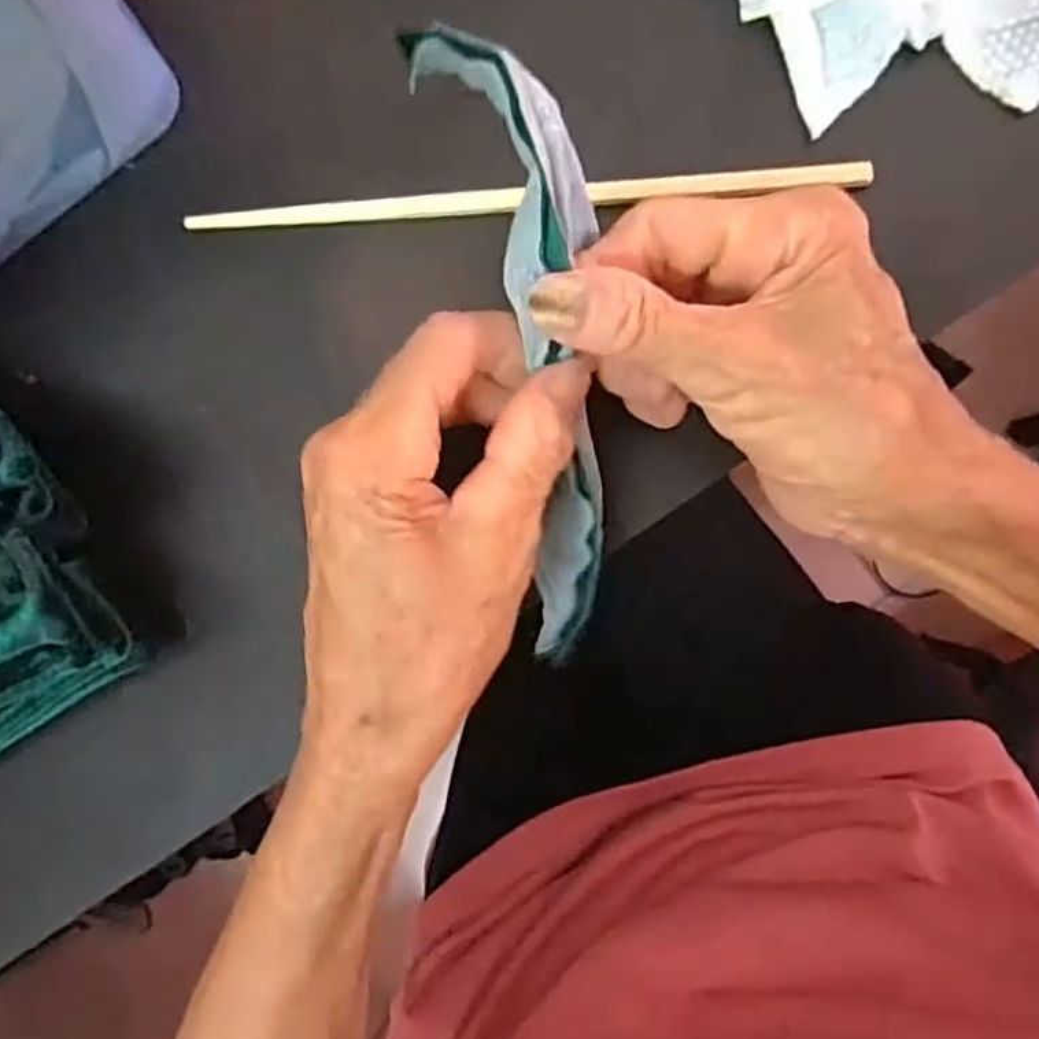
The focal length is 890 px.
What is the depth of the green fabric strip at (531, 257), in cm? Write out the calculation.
Opposite edges: (431, 26), (572, 651)
True size ≈ 17.2 cm
Apparent size = √((572 - 431)² + (651 - 26)²) = 641 px
Distance = focal length · true size / apparent size = 890 · 17.2 / 641 = 23.9 cm
